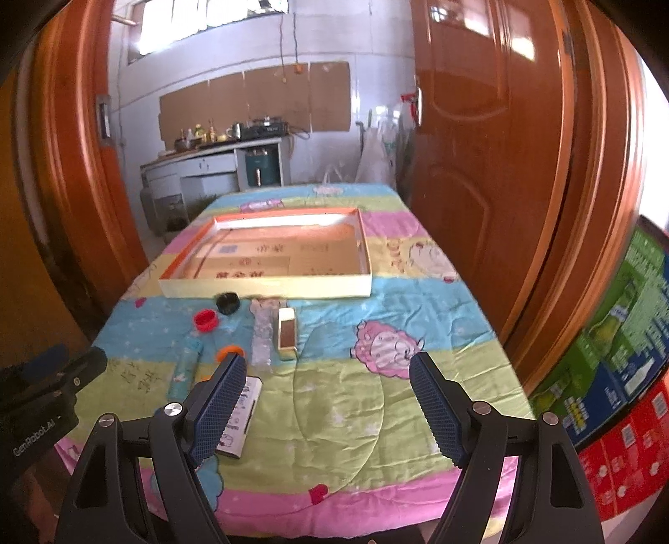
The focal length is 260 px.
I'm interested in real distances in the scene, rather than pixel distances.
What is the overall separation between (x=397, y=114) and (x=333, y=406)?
2.34 m

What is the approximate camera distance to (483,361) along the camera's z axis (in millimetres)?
230

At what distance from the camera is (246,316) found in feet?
0.97

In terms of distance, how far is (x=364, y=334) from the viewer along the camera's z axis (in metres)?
0.27

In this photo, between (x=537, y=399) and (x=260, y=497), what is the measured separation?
74.4cm

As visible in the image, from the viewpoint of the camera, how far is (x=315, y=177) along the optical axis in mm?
2125

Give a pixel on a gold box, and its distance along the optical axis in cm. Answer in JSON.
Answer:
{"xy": [287, 334], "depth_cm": 25.4}

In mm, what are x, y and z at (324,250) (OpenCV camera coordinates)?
(-9, -58, 405)

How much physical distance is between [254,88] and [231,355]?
2376mm

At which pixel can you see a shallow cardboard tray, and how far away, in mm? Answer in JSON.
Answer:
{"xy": [268, 287], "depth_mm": 312}

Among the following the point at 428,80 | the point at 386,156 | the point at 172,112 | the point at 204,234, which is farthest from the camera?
the point at 172,112

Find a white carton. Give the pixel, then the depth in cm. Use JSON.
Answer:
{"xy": [241, 414], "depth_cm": 18.7}

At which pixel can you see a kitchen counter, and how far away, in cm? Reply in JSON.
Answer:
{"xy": [218, 155], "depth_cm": 154.2}

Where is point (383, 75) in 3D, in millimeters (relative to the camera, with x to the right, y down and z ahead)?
(448, -1783, 1603)

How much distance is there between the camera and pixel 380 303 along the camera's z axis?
30.8 cm

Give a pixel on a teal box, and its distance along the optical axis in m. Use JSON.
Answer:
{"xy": [186, 368], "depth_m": 0.228}

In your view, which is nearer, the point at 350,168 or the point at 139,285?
the point at 139,285

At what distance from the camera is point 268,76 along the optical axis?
1.59 m

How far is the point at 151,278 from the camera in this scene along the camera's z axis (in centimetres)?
36.9

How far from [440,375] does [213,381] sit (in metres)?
0.09

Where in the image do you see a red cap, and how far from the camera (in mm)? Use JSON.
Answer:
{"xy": [205, 320], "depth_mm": 288}

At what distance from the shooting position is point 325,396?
0.695 feet

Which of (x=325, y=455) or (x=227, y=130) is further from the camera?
(x=227, y=130)
